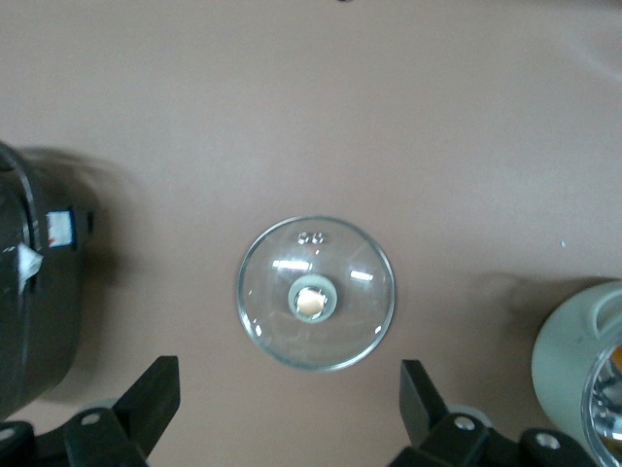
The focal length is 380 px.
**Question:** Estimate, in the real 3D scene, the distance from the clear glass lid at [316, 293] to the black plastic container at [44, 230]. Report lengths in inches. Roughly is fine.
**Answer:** approx. 14 inches

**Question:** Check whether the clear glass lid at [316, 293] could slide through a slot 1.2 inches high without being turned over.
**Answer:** nope

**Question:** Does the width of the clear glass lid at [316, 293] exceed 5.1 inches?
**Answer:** yep

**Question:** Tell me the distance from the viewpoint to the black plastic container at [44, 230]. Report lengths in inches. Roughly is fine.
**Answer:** approx. 18 inches

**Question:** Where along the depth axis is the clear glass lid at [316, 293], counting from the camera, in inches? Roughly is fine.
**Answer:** approx. 21 inches

